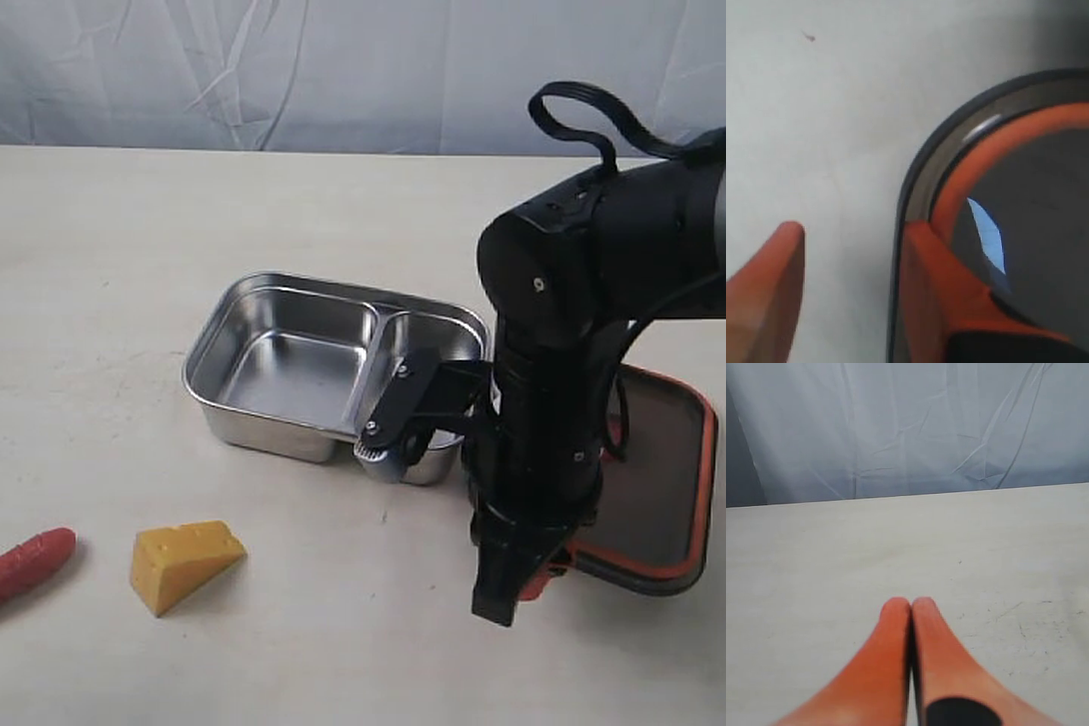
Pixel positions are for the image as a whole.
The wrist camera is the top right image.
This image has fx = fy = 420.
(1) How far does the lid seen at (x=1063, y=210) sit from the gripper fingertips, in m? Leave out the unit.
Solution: 0.083
